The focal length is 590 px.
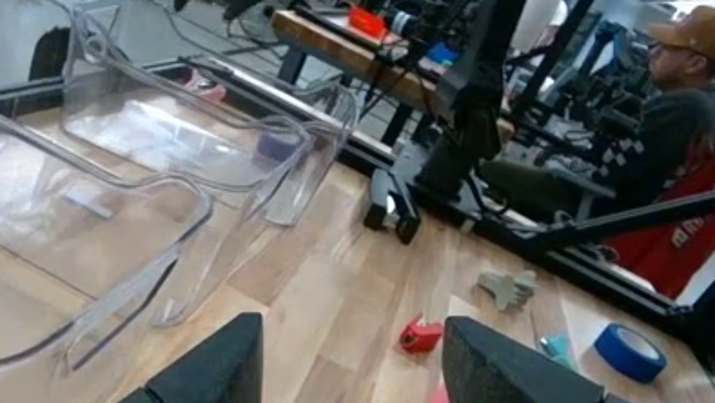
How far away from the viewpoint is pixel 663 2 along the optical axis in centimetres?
378.2

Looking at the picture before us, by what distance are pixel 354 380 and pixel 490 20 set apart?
18.48 inches

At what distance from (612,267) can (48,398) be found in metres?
0.744

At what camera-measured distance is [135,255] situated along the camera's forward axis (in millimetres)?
394

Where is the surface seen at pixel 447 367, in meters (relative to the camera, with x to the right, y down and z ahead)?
(0.016, 0.030, 0.104)

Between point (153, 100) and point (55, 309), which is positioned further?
point (153, 100)

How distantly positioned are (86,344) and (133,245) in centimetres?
11.2

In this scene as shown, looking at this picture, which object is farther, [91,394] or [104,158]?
[104,158]

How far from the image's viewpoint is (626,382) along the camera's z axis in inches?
22.76

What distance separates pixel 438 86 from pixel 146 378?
1.763 feet

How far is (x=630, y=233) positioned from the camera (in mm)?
729

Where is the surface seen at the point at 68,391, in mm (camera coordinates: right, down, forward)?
(-143, 94, 272)

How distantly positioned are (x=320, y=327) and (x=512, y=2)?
453mm

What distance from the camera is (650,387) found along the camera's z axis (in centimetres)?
58.9

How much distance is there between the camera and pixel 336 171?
738 millimetres

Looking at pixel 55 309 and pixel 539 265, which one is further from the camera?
pixel 539 265

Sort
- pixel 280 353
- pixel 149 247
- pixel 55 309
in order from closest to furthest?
pixel 55 309 < pixel 280 353 < pixel 149 247

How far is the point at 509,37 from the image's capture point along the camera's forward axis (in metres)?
0.705

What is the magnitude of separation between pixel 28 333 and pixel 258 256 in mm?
202

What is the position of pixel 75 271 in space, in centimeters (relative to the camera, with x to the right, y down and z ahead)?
(-17.7, 4.3, 35.1)

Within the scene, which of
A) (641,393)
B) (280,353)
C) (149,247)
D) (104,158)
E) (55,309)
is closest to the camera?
(55,309)

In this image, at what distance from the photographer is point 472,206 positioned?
30.31 inches

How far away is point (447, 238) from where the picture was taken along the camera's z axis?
0.704 metres
